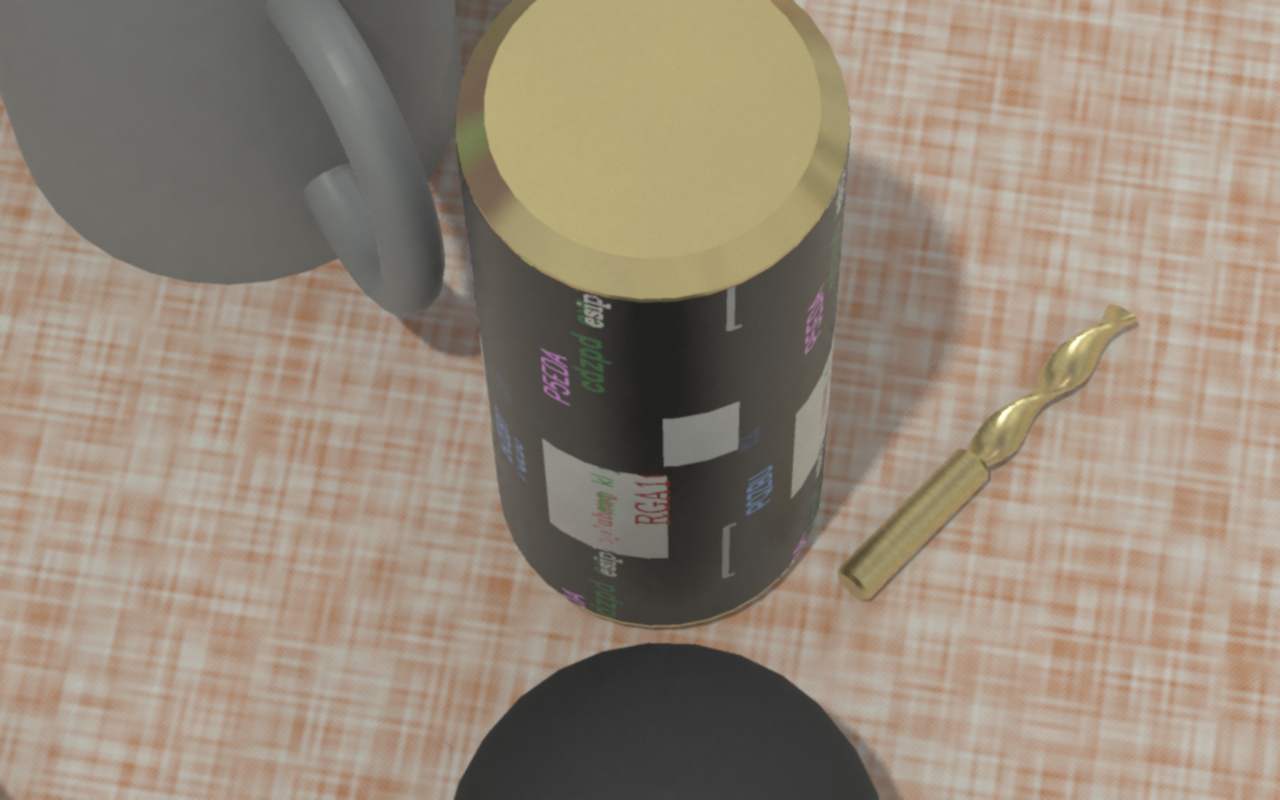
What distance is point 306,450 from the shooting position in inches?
25.24

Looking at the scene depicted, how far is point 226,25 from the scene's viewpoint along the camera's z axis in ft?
1.880

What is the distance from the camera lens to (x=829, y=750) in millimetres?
563

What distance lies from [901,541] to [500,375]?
93 millimetres

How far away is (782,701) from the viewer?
0.565 meters

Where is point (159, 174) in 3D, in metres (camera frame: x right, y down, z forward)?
(-0.077, -0.036, 0.616)

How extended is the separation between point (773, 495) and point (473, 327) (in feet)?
0.269

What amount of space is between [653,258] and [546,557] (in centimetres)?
11.8

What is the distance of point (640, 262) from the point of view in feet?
1.660

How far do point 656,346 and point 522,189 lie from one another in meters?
0.030

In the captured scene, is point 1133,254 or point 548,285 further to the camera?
point 1133,254

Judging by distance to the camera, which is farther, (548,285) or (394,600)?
(394,600)

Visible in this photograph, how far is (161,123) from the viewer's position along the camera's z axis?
600mm

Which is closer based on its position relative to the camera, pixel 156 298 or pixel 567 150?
pixel 567 150

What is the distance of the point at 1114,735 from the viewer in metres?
0.620

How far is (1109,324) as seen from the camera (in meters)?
0.641

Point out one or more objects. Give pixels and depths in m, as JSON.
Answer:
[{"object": "mug", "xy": [242, 133], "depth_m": 0.604}, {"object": "can", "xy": [656, 290], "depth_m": 0.507}]

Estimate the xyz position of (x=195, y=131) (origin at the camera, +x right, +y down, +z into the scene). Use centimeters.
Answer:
(-6.9, -4.2, 60.2)
